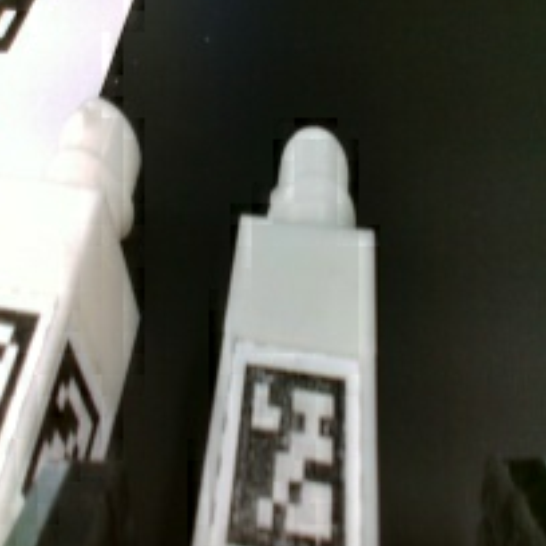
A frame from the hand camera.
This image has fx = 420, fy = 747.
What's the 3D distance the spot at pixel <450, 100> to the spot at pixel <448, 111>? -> 0.4 cm
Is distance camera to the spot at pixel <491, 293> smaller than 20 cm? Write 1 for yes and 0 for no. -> 1
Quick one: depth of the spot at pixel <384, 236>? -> 13.2 cm
